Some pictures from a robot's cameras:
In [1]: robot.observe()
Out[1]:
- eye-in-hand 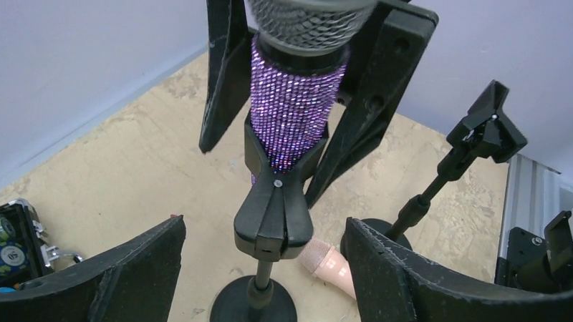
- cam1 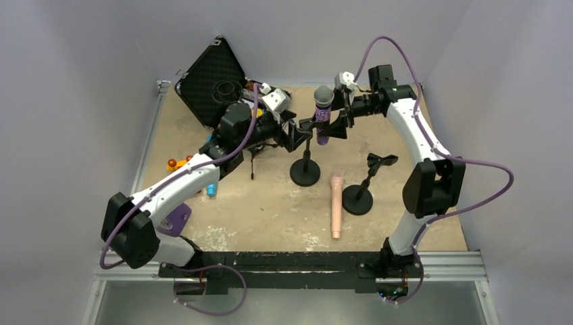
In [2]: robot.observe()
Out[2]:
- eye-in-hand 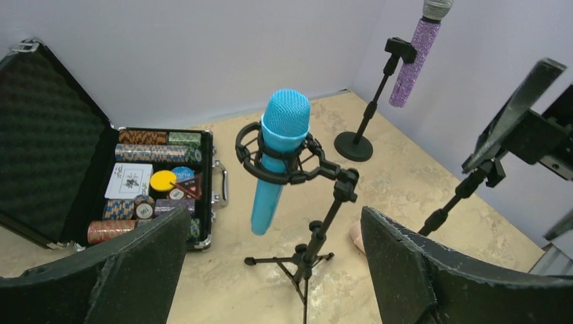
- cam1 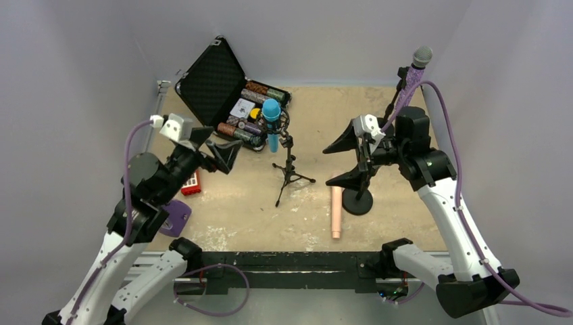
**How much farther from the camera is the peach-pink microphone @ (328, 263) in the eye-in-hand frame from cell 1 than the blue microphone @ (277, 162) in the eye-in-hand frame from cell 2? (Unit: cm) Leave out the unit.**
10

